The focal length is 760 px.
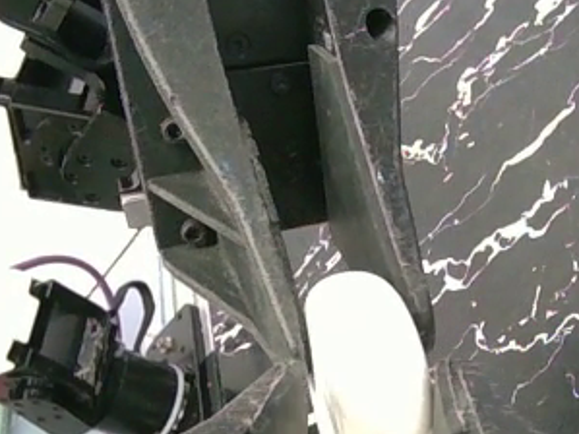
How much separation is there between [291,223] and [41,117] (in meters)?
0.13

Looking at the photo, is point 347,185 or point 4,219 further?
point 4,219

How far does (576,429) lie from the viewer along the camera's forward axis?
0.30 metres

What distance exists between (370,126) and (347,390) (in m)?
0.06

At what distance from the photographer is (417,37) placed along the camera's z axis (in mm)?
568

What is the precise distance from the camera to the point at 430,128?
49.9 cm

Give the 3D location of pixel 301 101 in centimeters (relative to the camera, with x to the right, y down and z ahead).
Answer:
(0.4, -3.2, 21.7)

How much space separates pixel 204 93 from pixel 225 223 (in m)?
0.03

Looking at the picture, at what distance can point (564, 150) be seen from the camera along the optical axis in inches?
15.31

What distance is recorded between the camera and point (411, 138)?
1.682 ft

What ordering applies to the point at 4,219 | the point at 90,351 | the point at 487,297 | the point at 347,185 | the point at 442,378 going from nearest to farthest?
the point at 442,378, the point at 347,185, the point at 487,297, the point at 90,351, the point at 4,219

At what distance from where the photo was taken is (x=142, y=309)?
74.9 centimetres

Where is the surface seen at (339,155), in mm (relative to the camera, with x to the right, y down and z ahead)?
(13, -16, 201)

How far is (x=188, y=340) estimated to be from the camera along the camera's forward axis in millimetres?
629

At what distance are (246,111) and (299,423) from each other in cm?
10.9

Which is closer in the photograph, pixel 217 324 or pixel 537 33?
pixel 537 33

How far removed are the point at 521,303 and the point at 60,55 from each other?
0.23 meters

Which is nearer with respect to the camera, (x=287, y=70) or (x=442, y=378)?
(x=442, y=378)

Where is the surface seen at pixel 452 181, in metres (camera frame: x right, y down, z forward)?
(0.098, -0.022, 0.455)

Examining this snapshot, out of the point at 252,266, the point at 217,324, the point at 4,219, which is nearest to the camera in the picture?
the point at 252,266

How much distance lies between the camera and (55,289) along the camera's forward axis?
533 millimetres

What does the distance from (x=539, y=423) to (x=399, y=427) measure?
0.670ft

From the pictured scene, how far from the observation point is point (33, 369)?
1.640 ft
